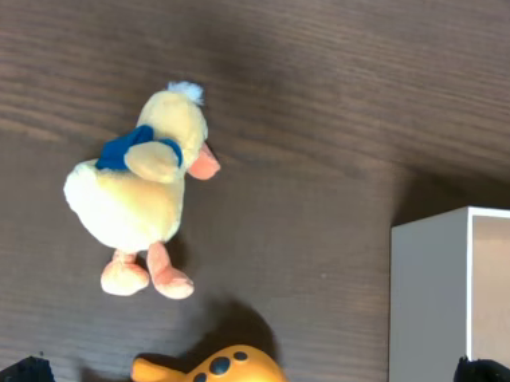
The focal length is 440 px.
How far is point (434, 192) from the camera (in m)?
0.38
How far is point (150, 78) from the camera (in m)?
0.34
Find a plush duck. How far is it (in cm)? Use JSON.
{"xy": [124, 188], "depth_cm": 26.9}
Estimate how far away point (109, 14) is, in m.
0.35
